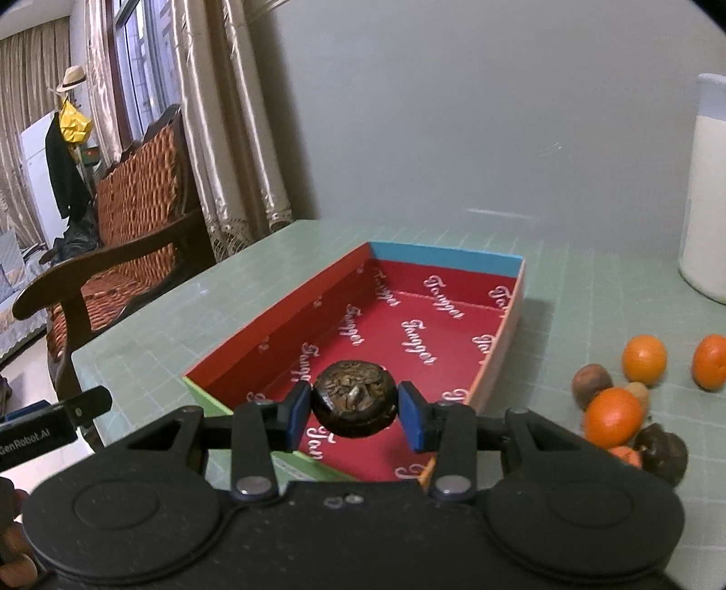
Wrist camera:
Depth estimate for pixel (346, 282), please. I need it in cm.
33.7
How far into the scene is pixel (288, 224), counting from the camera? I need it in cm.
74.8
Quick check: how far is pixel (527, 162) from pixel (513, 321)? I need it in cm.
31.8
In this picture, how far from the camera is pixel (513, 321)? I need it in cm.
25.0
